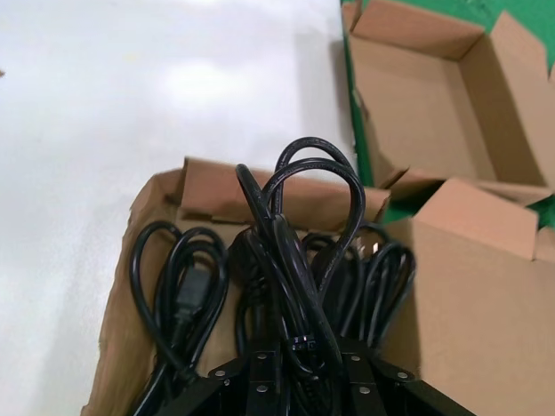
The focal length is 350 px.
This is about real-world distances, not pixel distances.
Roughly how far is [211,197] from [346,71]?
258mm

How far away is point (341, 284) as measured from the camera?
10.32 inches

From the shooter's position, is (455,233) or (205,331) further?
(455,233)

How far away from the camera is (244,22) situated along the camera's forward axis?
42.5 centimetres

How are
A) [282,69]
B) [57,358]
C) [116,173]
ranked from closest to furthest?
[57,358]
[116,173]
[282,69]

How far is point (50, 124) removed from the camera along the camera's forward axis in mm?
314

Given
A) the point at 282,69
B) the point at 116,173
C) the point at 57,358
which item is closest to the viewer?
the point at 57,358

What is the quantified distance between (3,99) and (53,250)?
0.156 m

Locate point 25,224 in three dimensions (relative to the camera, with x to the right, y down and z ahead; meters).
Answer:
(-0.199, 0.013, 0.274)

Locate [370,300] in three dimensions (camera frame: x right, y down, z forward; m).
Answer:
(0.072, 0.072, 0.268)

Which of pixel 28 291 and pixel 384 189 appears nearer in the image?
pixel 28 291

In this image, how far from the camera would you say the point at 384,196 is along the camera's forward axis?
0.304 m

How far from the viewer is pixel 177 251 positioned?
270 mm

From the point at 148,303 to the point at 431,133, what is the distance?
0.364 meters

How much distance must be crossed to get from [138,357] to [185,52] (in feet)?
1.025

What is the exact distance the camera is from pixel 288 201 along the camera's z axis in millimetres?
293

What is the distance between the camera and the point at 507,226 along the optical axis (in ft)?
1.142

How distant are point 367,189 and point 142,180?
19.9cm

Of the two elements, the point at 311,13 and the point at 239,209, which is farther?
the point at 311,13

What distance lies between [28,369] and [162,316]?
9.4 centimetres

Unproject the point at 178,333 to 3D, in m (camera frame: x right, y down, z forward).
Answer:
(-0.070, 0.089, 0.246)

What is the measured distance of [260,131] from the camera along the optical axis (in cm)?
36.5

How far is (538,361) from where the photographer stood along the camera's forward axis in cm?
31.4
